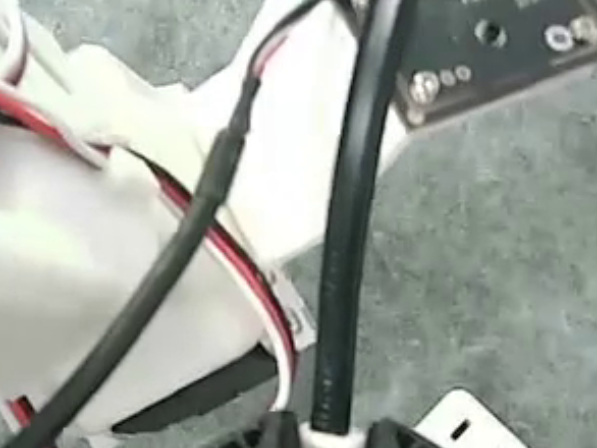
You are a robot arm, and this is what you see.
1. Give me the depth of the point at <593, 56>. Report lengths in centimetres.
13.5 cm.
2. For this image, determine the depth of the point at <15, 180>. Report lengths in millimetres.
130 mm.
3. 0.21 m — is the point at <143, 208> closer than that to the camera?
Yes.
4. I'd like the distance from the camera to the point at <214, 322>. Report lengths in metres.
0.154 m.
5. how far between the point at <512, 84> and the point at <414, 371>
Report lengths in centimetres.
14.1 cm.
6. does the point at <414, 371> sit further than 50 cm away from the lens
No.
